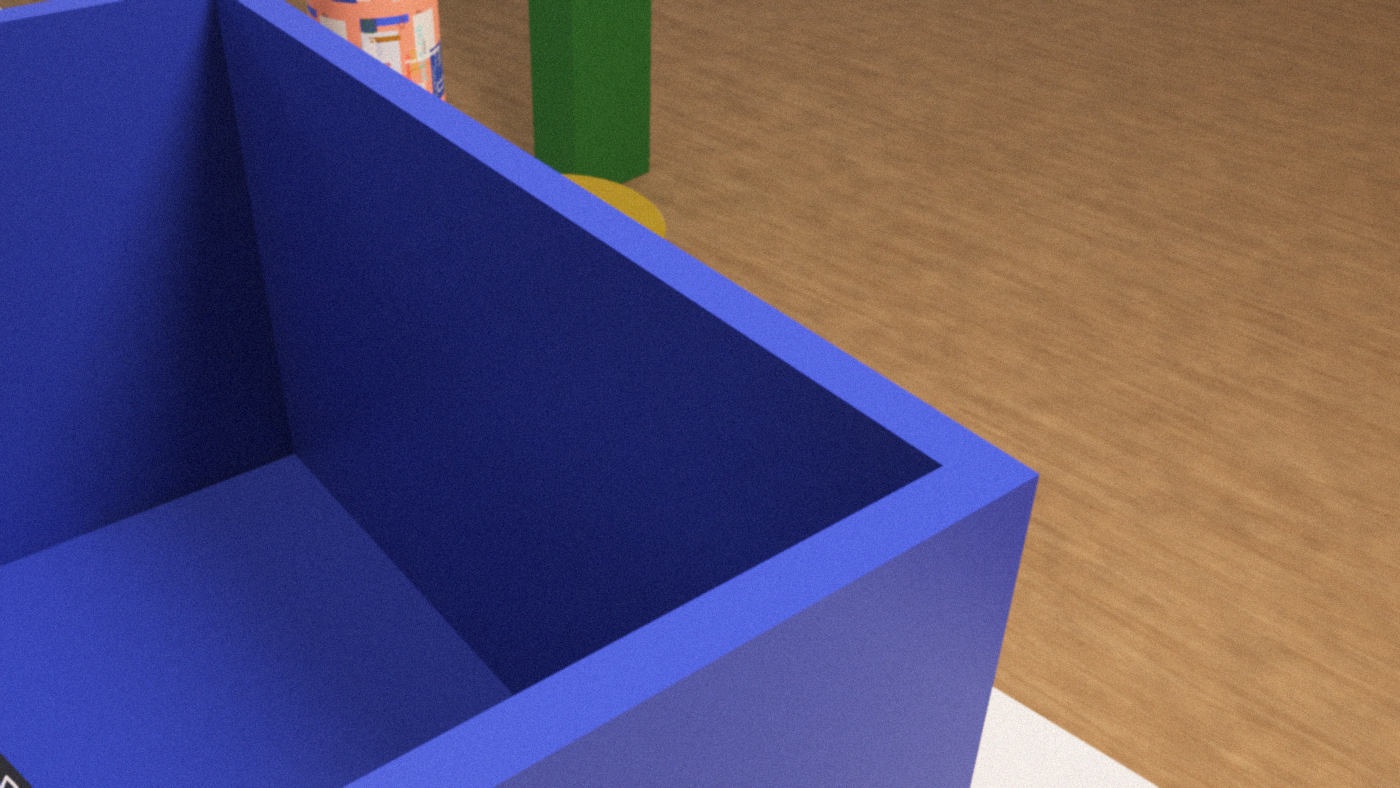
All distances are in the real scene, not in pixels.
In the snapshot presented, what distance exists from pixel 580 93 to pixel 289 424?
211.7 cm

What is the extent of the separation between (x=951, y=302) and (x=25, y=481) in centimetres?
205.4

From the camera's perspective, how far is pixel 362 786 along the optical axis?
15.3 cm

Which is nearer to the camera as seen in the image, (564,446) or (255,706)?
(564,446)

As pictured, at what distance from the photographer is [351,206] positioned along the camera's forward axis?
35.8 centimetres

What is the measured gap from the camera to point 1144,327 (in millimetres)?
2306

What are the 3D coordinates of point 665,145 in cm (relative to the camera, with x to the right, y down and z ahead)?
(-7.3, -52.9, 286.4)

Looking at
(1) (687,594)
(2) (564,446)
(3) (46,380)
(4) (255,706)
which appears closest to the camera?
(1) (687,594)

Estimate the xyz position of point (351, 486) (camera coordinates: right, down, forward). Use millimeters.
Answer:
(-114, 30, 439)

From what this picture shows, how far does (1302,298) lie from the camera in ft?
7.897

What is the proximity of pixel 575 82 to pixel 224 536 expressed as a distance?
7.018ft

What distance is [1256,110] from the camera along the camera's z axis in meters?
3.131

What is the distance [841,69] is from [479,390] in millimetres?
3060

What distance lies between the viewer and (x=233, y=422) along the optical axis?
0.455m

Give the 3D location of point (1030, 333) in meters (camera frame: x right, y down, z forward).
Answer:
(0.559, -0.102, 2.278)

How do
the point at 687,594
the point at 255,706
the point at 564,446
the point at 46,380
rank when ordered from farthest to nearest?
the point at 46,380 > the point at 255,706 > the point at 564,446 > the point at 687,594

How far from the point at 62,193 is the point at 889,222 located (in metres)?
2.302

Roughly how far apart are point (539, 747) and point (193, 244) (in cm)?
30.4

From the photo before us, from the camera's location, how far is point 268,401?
46.0 centimetres

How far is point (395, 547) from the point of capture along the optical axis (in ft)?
1.393

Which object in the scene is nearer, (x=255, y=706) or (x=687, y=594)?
(x=687, y=594)

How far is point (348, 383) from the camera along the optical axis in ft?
1.335
